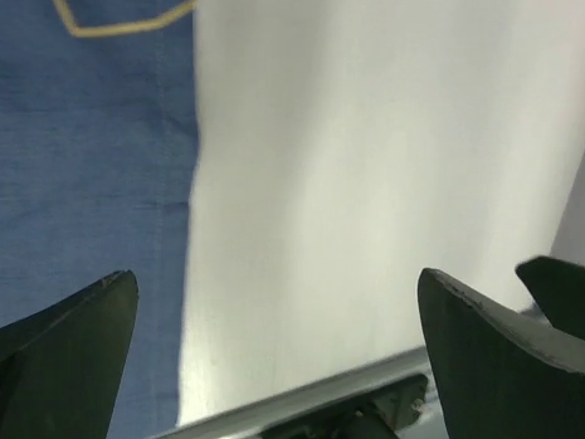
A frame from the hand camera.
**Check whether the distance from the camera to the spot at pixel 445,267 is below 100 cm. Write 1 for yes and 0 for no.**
1

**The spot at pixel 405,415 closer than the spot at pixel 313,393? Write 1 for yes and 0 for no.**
0

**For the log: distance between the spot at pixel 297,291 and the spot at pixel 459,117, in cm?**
approximately 19.1 cm

